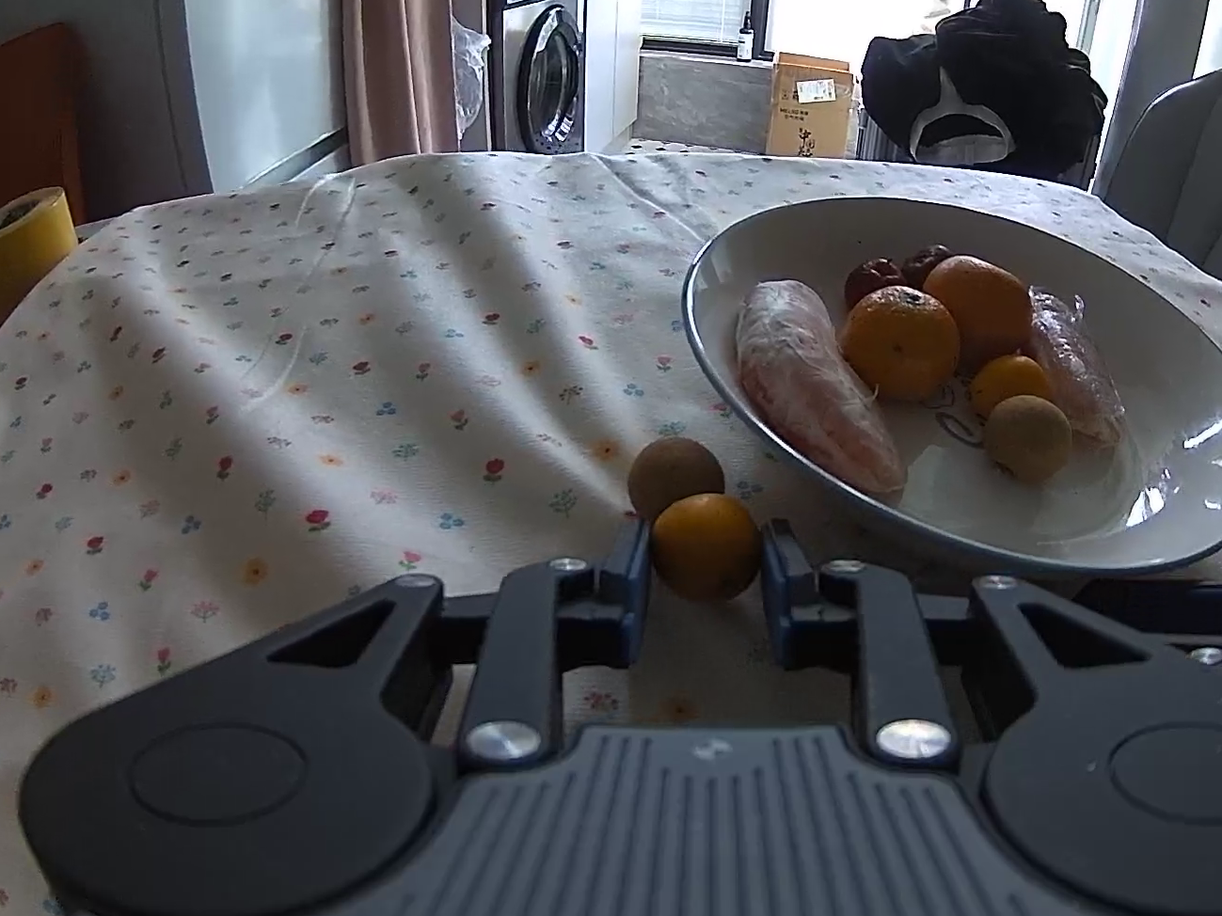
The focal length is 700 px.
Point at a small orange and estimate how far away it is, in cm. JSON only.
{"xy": [897, 341], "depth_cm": 21.3}
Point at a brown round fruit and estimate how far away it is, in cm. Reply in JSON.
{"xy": [673, 469], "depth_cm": 17.3}
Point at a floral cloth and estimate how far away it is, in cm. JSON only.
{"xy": [255, 405], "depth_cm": 19.6}
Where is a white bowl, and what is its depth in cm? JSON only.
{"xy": [1153, 503], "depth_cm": 19.3}
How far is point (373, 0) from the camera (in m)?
0.899
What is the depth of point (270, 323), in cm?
25.0
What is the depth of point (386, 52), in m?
0.953
